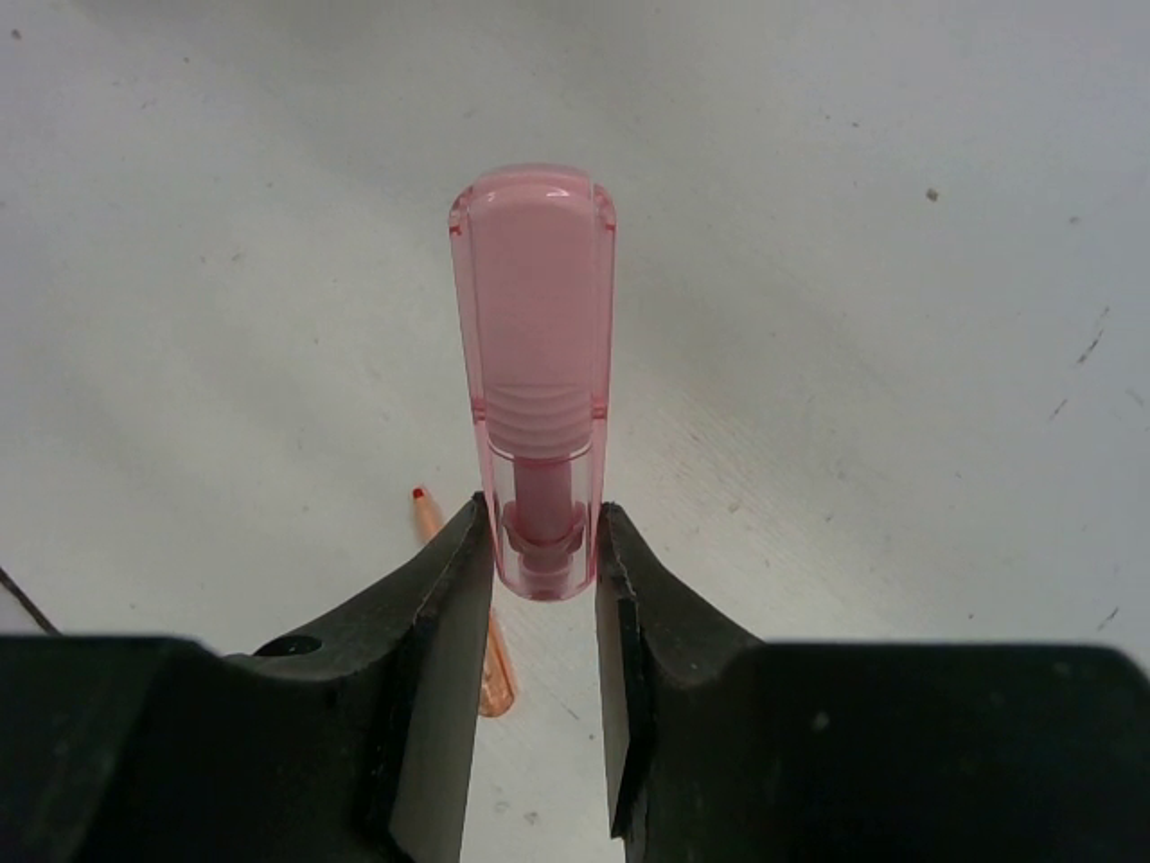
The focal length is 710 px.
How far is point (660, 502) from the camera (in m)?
0.355
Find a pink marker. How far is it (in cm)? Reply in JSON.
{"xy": [532, 225], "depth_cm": 10.8}
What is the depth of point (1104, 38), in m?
0.377
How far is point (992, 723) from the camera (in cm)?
3.2
